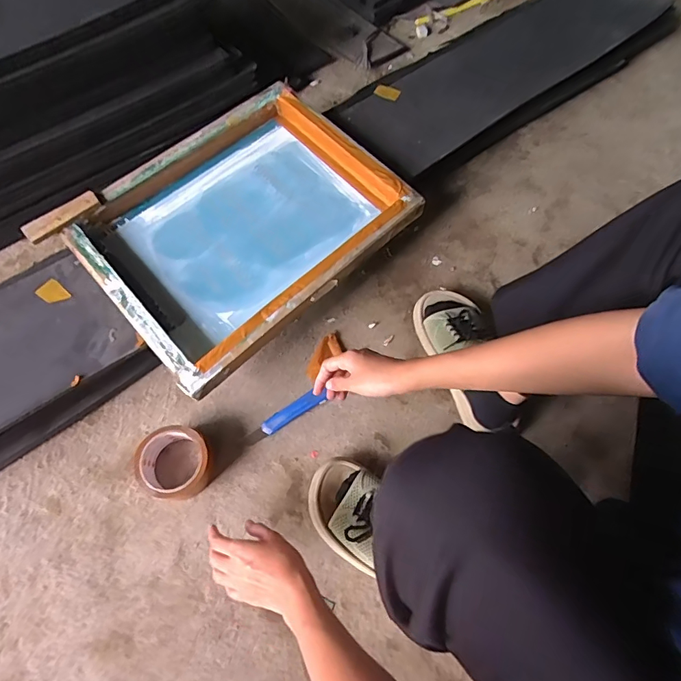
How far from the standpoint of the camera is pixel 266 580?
17.75 inches

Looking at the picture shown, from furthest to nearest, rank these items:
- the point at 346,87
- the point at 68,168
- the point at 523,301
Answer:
1. the point at 346,87
2. the point at 68,168
3. the point at 523,301

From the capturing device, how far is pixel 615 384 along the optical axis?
1.133 ft

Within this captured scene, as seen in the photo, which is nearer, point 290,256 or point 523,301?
point 523,301

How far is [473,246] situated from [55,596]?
2.617 feet

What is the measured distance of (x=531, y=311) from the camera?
48.2 centimetres

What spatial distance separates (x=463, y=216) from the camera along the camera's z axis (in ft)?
2.657

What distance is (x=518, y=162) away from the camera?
2.809 ft

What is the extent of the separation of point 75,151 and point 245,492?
0.627 meters

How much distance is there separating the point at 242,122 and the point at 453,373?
57.5 cm

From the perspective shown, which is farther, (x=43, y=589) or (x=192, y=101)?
(x=192, y=101)

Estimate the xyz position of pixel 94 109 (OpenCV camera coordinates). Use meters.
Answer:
(-0.395, -0.370, 0.721)

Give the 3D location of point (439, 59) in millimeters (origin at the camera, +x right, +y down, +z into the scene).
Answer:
(201, -568, 909)

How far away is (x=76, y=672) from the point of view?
537 mm

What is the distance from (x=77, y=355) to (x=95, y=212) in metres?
0.221

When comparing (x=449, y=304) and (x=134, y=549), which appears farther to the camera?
(x=449, y=304)

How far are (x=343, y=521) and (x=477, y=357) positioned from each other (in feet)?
0.946

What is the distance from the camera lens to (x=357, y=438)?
2.148ft

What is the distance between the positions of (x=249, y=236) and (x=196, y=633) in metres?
0.545

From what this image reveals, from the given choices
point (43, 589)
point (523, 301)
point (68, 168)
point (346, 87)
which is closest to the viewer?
point (523, 301)

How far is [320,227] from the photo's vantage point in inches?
27.82

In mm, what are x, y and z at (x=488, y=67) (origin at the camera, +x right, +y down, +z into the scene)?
(302, -559, 919)

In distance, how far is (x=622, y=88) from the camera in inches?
36.82
